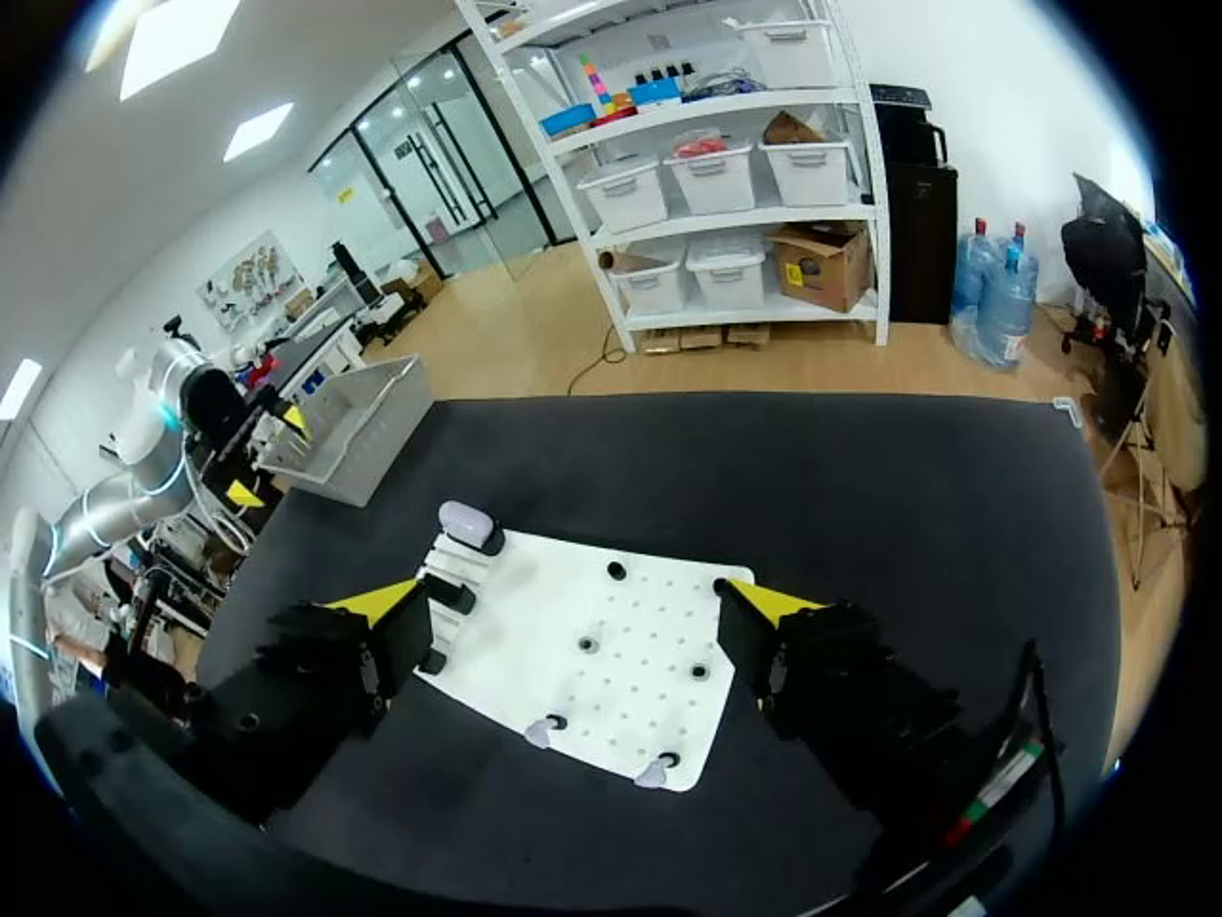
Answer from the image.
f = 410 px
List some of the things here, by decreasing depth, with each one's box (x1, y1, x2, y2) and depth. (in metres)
- cardboard box: [380, 260, 443, 304], 3.780 m
- cardboard box: [284, 288, 315, 321], 3.371 m
- cardboard box: [640, 329, 680, 353], 1.748 m
- cardboard box: [680, 325, 724, 350], 1.644 m
- white storage bin: [609, 243, 691, 315], 1.557 m
- cardboard box: [727, 323, 769, 346], 1.543 m
- white metal shelf: [626, 288, 878, 332], 1.407 m
- white storage bin: [685, 235, 766, 311], 1.361 m
- white storage bin: [577, 157, 668, 231], 1.233 m
- cardboard box: [768, 222, 873, 313], 1.185 m
- white metal shelf: [592, 189, 876, 248], 1.102 m
- white storage bin: [664, 141, 756, 214], 1.094 m
- white storage bin: [762, 141, 852, 206], 0.929 m
- gray plastic bin: [260, 355, 433, 506], 0.687 m
- white perforated board: [418, 531, 754, 791], 0.253 m

